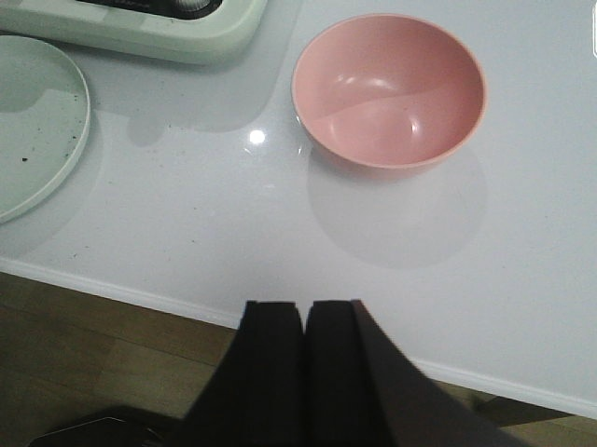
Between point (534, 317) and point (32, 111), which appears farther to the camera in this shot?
point (32, 111)

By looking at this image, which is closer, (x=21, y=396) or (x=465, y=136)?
(x=465, y=136)

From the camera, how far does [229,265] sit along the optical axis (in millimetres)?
331

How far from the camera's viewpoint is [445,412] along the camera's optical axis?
0.071m

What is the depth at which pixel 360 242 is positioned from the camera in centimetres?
33.6

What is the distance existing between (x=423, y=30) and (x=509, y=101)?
0.099 meters

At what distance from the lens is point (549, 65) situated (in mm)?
399

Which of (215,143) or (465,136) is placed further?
(215,143)

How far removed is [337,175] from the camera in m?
0.360

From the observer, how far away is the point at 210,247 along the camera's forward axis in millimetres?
337

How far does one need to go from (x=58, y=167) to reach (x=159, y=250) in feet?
0.358

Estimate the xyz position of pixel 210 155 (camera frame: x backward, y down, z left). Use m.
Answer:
(-0.370, -0.047, 0.069)

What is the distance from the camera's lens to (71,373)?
1.031 meters

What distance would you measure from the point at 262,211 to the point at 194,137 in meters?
0.089

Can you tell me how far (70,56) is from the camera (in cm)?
41.3

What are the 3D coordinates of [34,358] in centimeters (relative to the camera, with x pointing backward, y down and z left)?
(-104.7, 32.9, 59.1)

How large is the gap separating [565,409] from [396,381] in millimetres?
271

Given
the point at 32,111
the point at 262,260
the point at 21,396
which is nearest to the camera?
the point at 262,260

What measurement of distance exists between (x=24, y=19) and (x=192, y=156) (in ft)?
0.576

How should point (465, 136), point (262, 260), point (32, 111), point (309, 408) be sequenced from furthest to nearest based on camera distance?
1. point (32, 111)
2. point (262, 260)
3. point (465, 136)
4. point (309, 408)

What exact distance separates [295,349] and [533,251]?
0.292 meters

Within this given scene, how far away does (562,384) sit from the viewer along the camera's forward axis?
292 millimetres

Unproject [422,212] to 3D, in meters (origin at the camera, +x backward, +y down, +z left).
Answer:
(-0.344, 0.000, -0.095)
